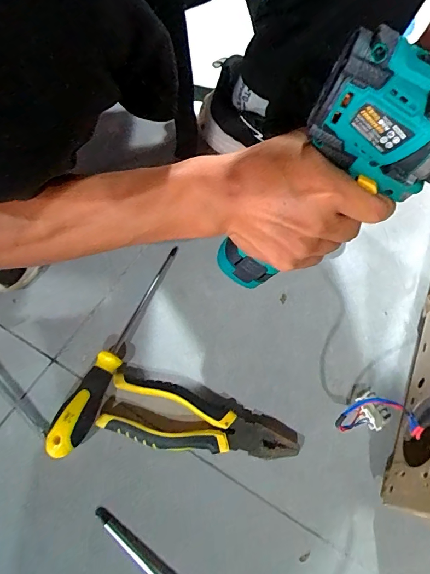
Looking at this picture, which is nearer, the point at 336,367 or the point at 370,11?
the point at 370,11

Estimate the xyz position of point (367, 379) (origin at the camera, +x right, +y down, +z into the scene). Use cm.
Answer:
(16.6, 10.0, 41.6)

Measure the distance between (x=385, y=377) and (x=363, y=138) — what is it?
29.3cm

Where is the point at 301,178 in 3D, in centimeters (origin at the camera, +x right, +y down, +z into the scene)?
(5.4, -6.7, 23.8)

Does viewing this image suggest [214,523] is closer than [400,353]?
Yes

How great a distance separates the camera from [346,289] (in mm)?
464

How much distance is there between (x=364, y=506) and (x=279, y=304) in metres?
0.218

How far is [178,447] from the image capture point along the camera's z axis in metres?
0.368

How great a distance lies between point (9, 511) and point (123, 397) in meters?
0.131

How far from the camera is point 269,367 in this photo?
0.413 meters

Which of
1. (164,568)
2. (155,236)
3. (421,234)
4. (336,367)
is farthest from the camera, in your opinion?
(421,234)

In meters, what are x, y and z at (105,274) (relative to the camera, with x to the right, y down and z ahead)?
(-0.128, -0.015, 0.448)

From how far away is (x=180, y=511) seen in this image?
1.158ft

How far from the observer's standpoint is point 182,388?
395 mm

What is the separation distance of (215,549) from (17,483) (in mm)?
187

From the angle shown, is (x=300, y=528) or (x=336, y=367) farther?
(x=336, y=367)

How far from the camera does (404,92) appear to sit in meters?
0.198

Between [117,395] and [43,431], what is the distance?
7.4 centimetres

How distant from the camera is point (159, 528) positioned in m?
0.346

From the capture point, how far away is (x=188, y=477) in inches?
14.41

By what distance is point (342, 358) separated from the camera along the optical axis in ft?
1.398

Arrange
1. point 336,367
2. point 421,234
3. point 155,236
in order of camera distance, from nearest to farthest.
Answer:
point 155,236
point 336,367
point 421,234

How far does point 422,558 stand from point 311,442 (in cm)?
13.4
